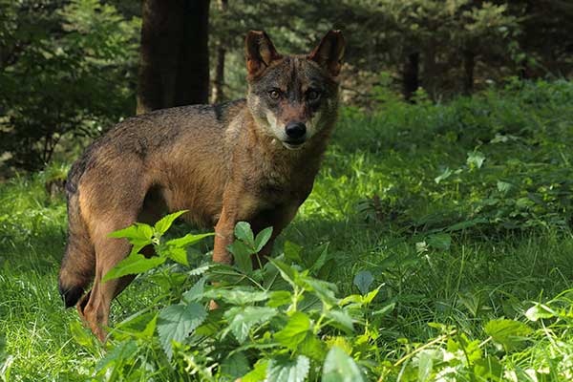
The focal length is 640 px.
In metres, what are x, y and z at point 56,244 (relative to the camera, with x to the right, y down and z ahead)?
(-2.31, 0.53, 6.46)

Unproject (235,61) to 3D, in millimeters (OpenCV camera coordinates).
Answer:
(-1770, -4483, 22219)

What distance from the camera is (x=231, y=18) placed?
17375 mm

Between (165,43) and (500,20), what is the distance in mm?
12113

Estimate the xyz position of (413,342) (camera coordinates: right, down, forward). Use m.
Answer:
(0.64, 0.76, 3.23)

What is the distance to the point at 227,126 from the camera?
4605 mm

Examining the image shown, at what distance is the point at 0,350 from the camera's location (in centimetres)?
264

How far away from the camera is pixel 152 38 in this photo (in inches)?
286

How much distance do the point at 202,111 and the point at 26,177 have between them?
615cm

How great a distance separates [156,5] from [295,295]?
573 centimetres

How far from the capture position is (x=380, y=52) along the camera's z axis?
18641mm

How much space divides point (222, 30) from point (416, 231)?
12695 mm

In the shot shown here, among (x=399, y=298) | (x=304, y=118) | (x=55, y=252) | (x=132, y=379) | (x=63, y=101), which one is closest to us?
(x=132, y=379)

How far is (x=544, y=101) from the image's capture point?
10234 mm

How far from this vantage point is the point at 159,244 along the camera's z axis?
8.57ft

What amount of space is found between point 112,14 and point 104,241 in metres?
12.2

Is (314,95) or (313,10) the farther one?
(313,10)

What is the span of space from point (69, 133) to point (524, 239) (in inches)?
371

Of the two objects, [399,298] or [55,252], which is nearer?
[399,298]

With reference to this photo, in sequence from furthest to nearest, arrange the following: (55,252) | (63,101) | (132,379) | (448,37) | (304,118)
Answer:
(448,37) → (63,101) → (55,252) → (304,118) → (132,379)

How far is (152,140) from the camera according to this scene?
4480mm

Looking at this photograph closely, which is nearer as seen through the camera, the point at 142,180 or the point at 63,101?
the point at 142,180

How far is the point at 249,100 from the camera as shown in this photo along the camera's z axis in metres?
4.43
